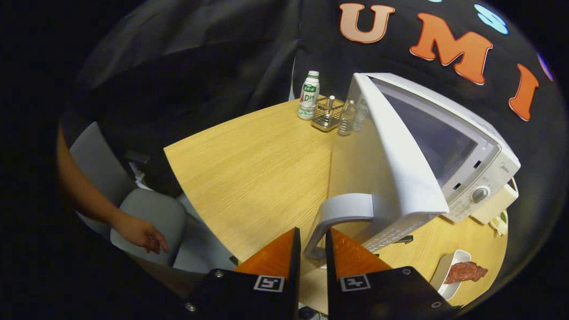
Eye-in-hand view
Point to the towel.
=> I'd need a view that shows the towel, and this one doesn't.
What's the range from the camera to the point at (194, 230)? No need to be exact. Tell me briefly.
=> Somewhere near 94 centimeters.
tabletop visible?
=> Yes
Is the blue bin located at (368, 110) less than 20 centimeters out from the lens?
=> I can't tell, because I don't see any blue bin.
